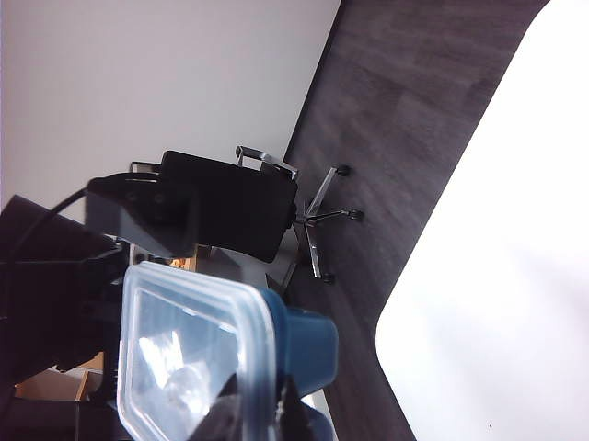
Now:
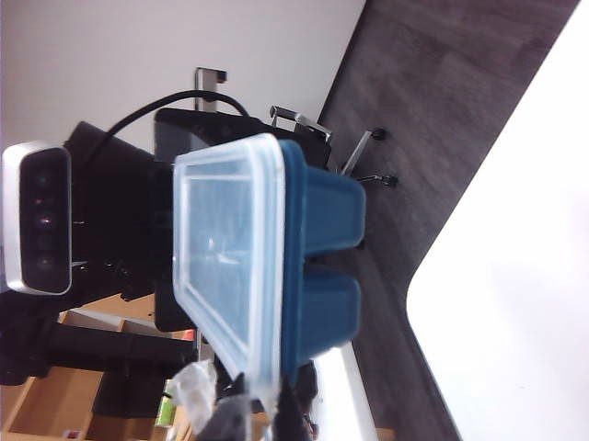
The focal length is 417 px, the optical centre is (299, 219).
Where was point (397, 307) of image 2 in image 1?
[370, 343]
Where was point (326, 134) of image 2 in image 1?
[292, 172]
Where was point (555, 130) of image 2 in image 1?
[501, 173]
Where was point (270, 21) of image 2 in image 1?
[233, 65]
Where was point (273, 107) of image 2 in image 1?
[239, 148]
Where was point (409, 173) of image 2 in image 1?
[375, 207]
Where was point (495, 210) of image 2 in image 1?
[453, 250]
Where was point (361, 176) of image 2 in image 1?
[328, 212]
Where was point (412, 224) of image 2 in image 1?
[380, 258]
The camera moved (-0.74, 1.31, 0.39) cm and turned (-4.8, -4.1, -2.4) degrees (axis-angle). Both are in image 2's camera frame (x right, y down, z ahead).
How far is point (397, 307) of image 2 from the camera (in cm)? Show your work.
Match in image 1: (370, 343)
Lens distortion: small
Without the rotation = (370, 343) rotated by (4.8, 4.1, 2.4) degrees = (395, 311)
Shift in y = 311 − 307 = 4 px, too small to triangulate
Depth by eye ≈ 185.6 cm
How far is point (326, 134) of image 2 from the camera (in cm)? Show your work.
Match in image 1: (292, 172)
Lens distortion: small
Without the rotation = (292, 172) rotated by (4.8, 4.1, 2.4) degrees = (325, 136)
Shift in y = 136 − 134 = 2 px, too small to triangulate
Depth by eye ≈ 256.9 cm
